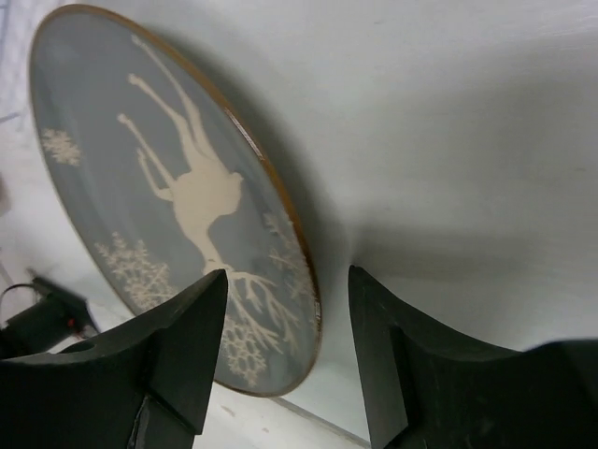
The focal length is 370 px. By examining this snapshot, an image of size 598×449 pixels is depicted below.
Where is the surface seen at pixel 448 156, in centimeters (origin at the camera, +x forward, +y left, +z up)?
(10.2, -4.1, 2.0)

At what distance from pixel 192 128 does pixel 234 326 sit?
0.386 ft

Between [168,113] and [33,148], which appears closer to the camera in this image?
[168,113]

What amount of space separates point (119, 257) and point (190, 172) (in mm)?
146

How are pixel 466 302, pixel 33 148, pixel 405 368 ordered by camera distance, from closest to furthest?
1. pixel 405 368
2. pixel 466 302
3. pixel 33 148

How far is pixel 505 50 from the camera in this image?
8.3 centimetres

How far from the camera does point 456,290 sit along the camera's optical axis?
121 mm

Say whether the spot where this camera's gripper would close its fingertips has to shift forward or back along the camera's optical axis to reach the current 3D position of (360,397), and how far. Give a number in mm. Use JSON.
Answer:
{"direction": "forward", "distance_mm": 36}

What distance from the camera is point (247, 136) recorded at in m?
0.13

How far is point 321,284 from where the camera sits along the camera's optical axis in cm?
16.1

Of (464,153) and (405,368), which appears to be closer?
(405,368)

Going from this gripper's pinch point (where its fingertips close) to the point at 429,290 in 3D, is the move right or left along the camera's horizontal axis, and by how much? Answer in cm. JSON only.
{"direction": "right", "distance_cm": 5.0}

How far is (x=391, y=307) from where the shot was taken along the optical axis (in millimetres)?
97

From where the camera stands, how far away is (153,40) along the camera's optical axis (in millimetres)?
135

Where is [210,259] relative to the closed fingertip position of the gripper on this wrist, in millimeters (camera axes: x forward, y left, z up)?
(48, 43, 2)

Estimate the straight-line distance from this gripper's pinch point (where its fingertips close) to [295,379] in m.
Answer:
0.08

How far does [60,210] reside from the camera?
337 mm

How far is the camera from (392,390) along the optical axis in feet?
0.24

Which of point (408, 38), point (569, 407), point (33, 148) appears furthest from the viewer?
point (33, 148)

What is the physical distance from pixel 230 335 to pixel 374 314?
149 mm

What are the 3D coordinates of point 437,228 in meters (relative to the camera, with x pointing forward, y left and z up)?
(0.115, -0.043, 0.000)

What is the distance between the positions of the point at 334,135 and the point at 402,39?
3.6cm

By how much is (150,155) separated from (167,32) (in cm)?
6.0

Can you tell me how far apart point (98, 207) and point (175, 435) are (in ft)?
0.69

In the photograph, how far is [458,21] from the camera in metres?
0.09

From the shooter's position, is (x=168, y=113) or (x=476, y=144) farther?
(x=168, y=113)

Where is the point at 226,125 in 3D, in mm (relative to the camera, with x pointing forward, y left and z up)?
(135, 27, 37)
